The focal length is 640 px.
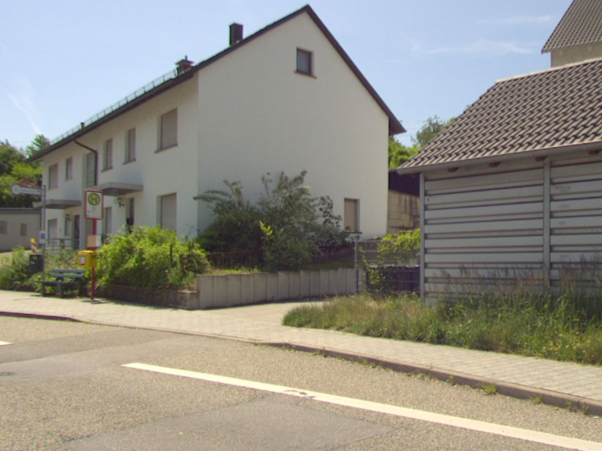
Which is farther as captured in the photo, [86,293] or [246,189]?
[246,189]

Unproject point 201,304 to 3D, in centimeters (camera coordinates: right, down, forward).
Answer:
(-228, 181, 1537)

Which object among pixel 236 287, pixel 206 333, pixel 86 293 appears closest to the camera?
pixel 206 333

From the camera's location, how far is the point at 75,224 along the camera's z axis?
3122cm

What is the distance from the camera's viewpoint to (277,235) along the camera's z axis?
62.4 feet

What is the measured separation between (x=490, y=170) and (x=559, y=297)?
2384 mm

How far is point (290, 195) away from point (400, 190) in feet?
35.0

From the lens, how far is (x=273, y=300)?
17.5 metres

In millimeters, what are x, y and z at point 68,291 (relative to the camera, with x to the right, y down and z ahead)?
(-6622, 1882, 19398)

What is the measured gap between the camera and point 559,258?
906 centimetres

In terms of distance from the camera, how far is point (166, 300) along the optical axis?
15.6 meters

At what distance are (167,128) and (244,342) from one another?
45.1 ft

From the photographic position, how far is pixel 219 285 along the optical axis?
15858mm

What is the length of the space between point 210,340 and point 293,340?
1.69m

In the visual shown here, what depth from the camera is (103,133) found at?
91.3ft

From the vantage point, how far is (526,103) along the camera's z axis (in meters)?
11.0

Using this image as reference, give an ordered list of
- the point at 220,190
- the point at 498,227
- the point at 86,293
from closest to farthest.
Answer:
the point at 498,227 → the point at 86,293 → the point at 220,190

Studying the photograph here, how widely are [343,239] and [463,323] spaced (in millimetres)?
12792

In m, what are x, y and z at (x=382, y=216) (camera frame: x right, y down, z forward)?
(3.24, -0.34, 25.17)

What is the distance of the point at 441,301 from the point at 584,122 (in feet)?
11.0

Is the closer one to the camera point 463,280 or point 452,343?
point 452,343

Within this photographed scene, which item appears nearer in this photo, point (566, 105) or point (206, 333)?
point (566, 105)

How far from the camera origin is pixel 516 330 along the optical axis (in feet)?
27.6
